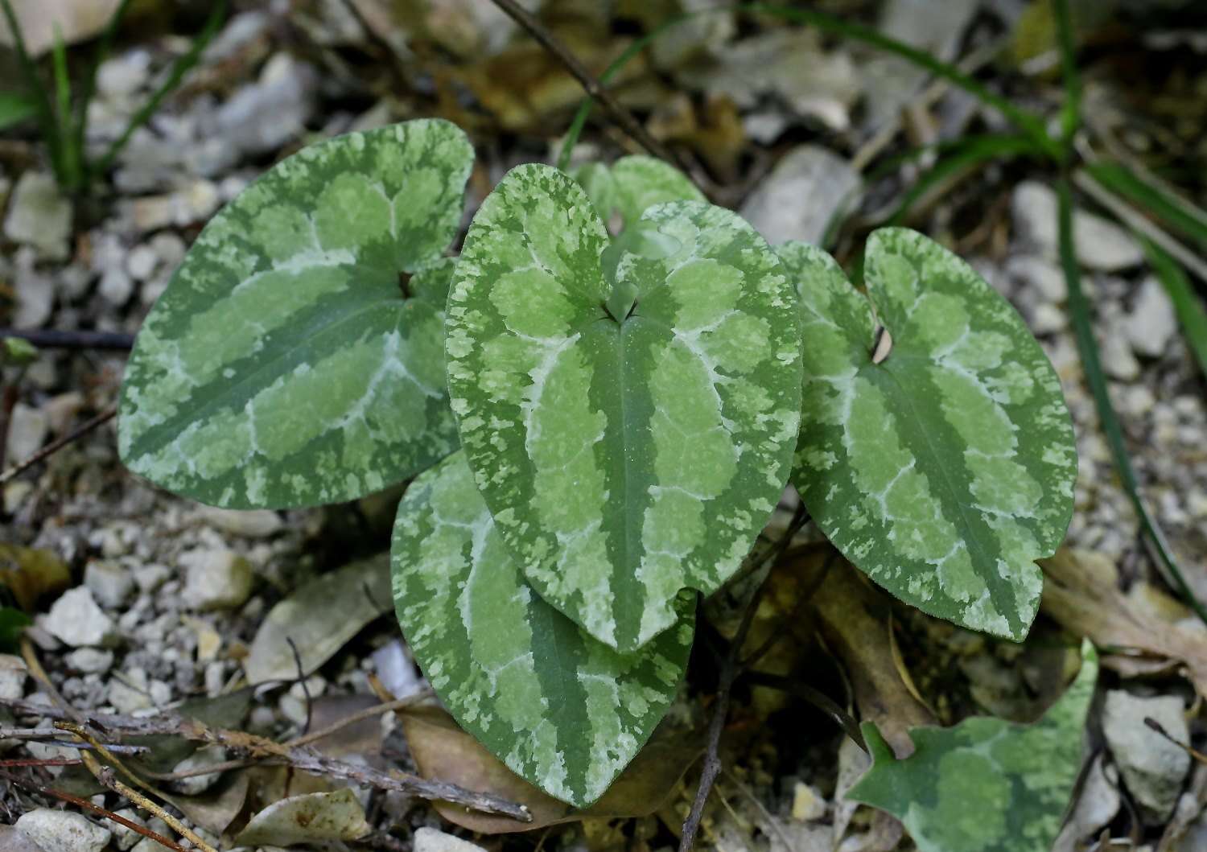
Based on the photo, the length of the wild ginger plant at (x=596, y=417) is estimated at one hundred fifty-three millimetres.
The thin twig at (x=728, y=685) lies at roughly two hundred seventy-six millimetres from the camera.
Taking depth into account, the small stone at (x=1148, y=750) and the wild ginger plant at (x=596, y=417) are one hundred twenty millimetres apart.
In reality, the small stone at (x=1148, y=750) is fourteen millimetres wide.
